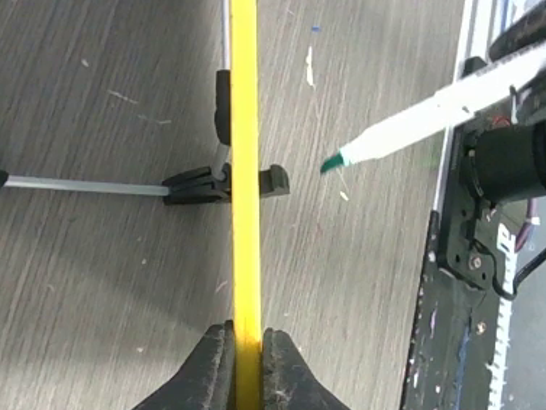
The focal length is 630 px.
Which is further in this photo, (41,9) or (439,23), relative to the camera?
(439,23)

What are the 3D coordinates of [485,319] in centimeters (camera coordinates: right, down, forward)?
(18.0, 9.7, 52.7)

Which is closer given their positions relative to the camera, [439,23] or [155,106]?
[155,106]

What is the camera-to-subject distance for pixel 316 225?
411 millimetres

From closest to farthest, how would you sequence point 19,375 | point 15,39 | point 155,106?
point 19,375, point 15,39, point 155,106

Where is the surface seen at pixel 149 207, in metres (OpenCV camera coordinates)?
(-0.065, 0.002, 0.328)

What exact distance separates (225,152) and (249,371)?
26.8 centimetres

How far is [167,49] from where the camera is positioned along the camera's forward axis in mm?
352

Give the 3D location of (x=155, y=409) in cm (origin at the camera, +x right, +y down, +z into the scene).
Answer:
(-1.7, 3.0, 9.0)

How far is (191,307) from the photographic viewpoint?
335mm

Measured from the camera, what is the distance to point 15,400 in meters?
0.264

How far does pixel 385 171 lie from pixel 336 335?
13.3 centimetres

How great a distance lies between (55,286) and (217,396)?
21.1 cm

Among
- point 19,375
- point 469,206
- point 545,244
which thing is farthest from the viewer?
point 545,244

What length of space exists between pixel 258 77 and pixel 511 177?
0.760ft

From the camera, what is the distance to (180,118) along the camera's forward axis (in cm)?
35.0

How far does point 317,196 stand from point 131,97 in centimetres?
14.3

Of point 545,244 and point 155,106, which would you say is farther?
point 545,244

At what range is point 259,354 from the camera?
125mm

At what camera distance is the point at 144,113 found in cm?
33.5

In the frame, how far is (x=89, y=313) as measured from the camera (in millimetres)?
294

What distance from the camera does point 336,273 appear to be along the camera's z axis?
417 mm
